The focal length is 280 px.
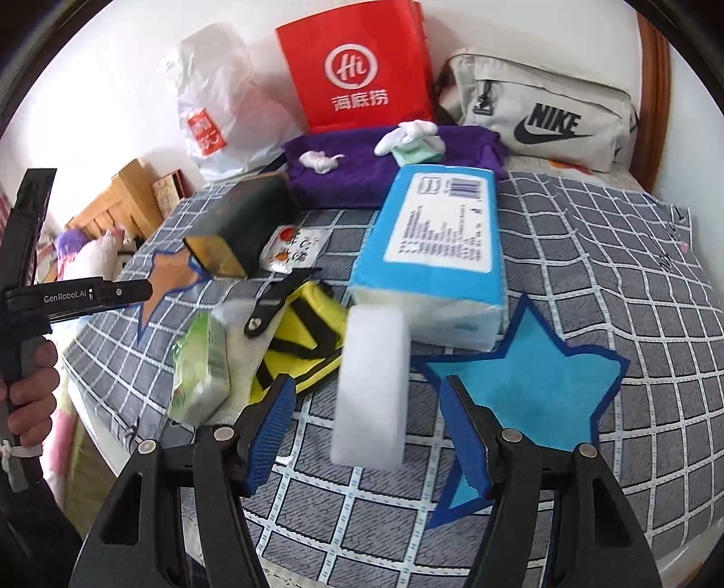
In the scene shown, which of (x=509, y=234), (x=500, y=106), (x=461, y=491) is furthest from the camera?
(x=500, y=106)

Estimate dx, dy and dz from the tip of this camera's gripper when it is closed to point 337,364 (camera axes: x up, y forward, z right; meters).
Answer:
(0.000, 0.047, -0.020)

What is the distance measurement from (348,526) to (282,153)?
501mm

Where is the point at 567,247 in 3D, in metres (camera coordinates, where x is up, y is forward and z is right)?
(0.057, 0.211, 0.190)

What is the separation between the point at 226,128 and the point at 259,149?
82 millimetres

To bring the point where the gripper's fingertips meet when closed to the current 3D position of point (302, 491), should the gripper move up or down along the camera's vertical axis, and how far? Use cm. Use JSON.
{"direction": "down", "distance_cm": 7.6}

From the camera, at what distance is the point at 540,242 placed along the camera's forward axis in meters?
0.226

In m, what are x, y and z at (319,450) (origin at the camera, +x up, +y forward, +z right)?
(-0.089, 0.157, -0.030)

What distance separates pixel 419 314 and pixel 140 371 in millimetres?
287

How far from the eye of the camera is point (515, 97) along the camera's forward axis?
0.934ft

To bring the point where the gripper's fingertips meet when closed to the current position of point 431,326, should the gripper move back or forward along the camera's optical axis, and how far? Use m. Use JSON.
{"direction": "forward", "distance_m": 0.041}

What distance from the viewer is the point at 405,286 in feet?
0.498

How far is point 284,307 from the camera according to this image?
0.653 ft

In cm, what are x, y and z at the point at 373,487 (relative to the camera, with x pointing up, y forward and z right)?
(-10.3, 13.7, 0.4)

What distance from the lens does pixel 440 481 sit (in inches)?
5.17

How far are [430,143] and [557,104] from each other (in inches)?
8.82

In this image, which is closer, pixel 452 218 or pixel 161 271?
pixel 452 218

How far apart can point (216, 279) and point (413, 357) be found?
0.234 m

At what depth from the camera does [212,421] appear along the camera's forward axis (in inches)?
6.23

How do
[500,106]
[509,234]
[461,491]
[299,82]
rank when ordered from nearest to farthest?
[461,491]
[509,234]
[500,106]
[299,82]

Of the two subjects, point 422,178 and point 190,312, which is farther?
point 190,312

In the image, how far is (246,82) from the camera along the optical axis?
337mm

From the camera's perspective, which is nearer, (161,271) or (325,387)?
(325,387)

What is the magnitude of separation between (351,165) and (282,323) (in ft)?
0.969

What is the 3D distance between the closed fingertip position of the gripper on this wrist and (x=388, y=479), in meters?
0.064

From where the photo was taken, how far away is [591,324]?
15.8 cm

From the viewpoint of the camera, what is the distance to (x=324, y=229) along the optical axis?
0.950ft
